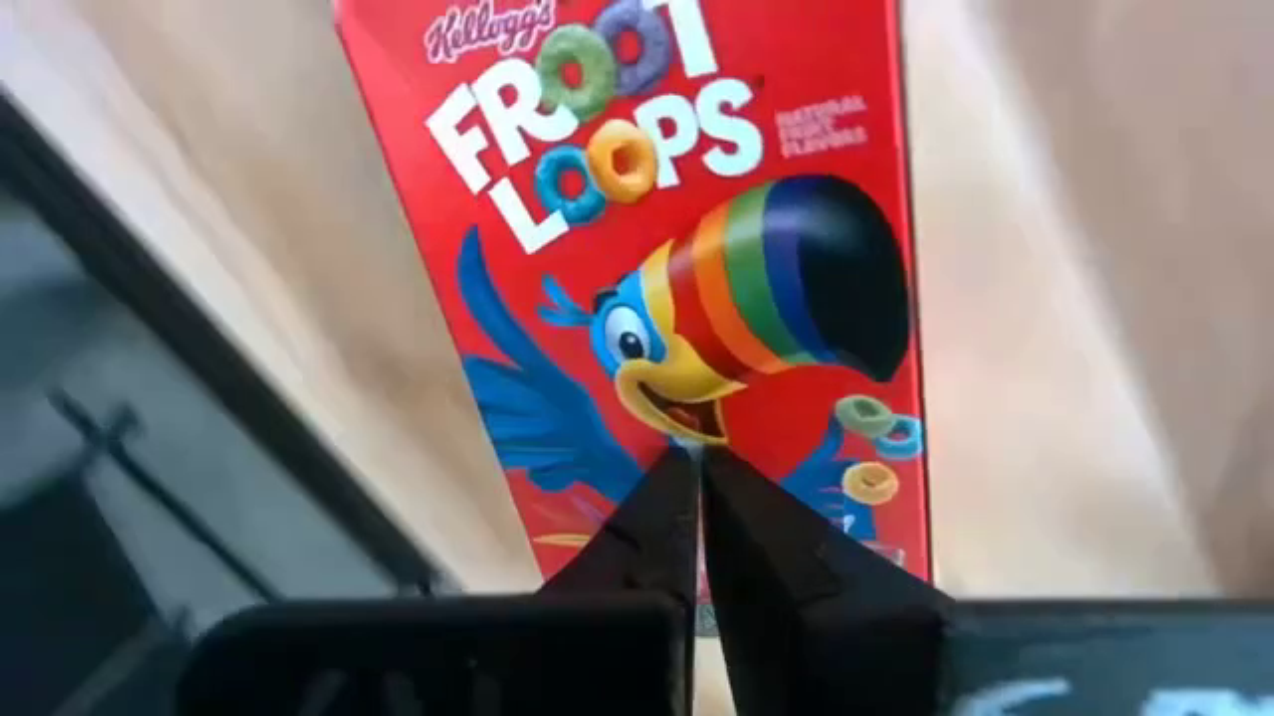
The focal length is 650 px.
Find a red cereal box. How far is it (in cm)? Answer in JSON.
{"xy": [643, 146], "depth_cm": 8.5}
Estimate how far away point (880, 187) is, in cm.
8.0
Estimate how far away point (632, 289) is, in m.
0.09
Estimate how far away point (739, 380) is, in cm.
9.6
